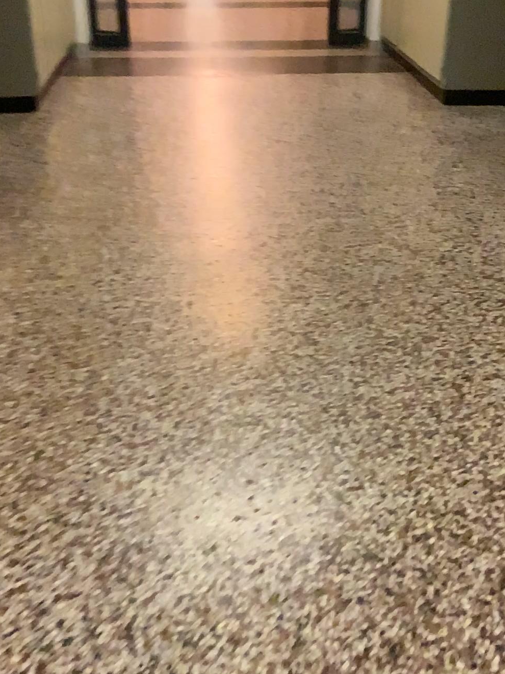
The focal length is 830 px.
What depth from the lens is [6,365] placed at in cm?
261

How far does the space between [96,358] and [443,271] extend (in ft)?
4.57

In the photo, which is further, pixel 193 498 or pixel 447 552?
pixel 193 498

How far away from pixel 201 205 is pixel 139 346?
4.30 feet

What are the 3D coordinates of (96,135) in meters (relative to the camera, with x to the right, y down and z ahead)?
(-0.91, -1.18, 4.81)

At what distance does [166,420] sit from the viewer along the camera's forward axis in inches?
92.7

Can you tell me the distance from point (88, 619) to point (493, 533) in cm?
93

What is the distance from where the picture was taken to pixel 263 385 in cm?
251

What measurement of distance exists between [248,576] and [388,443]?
62 centimetres

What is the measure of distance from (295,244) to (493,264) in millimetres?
806

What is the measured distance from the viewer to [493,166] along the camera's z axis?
4.38 metres

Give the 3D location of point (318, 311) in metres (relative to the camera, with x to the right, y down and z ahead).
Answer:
(0.23, -0.09, 2.93)

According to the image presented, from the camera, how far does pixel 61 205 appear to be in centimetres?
385

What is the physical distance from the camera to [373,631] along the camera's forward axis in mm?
1706

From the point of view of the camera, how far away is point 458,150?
460 cm

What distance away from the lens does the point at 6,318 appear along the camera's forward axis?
2.88 metres

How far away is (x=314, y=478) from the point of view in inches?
83.8

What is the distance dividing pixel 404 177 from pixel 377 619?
9.43 feet

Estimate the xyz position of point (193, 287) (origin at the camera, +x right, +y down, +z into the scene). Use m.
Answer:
(-0.22, -0.19, 3.10)
